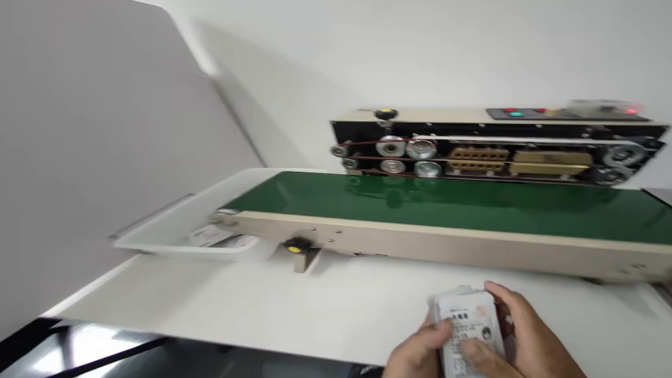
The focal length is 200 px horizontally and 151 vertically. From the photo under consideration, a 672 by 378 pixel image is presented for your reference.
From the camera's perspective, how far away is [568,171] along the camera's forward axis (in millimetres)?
226

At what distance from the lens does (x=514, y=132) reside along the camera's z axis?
25.8 centimetres

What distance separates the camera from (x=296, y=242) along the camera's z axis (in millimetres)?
340

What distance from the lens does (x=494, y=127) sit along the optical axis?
267 mm

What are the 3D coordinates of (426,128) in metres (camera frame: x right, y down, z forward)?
(0.154, -0.143, 0.331)

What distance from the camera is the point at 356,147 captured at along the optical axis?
1.373ft

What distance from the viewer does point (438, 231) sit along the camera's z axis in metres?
0.229

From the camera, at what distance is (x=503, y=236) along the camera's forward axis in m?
0.189

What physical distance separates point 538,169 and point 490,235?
19.5 cm

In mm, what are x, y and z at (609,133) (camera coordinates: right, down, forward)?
(402, -110, 187)

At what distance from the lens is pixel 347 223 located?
0.279 m

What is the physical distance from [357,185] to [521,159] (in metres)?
0.309

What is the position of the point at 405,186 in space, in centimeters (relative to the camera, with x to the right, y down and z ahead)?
(13.3, -0.5, 39.3)

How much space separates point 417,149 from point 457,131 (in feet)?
0.276

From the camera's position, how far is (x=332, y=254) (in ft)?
1.310
